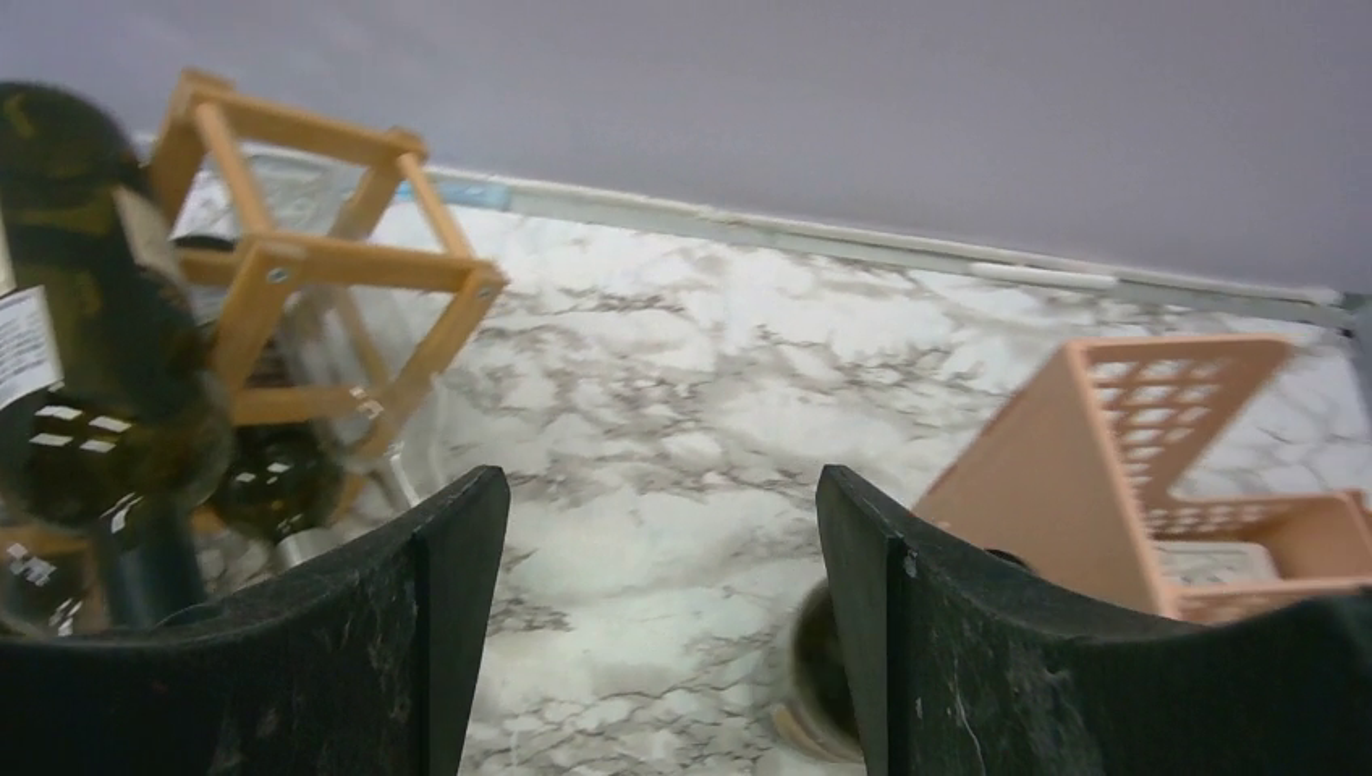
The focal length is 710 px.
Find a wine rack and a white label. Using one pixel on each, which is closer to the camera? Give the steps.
Wine rack: at (298, 275), depth ≈ 30.1 cm
White label: at (31, 364), depth ≈ 23.6 cm
Compare the depths: 23.6 < 30.1
Closer: white label
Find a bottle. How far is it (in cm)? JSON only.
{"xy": [117, 435], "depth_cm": 24.2}
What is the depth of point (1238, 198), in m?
0.518
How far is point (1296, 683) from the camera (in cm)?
3.7
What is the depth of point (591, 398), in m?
0.522
